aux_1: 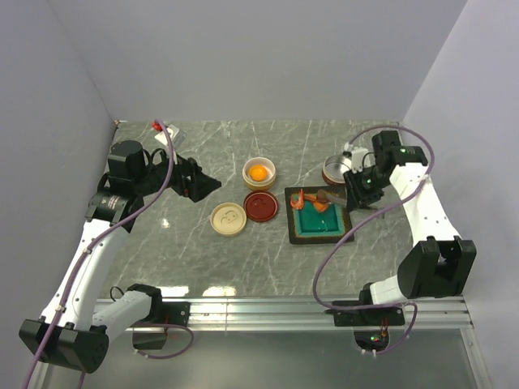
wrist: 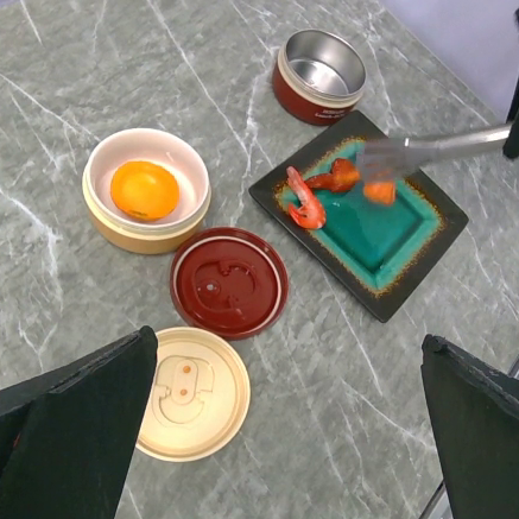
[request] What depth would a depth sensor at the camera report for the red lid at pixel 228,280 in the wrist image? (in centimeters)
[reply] 47.4 cm
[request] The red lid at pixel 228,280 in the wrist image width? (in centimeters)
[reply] 11.8 cm
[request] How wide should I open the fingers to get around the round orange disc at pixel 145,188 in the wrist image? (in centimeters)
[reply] 6.3 cm
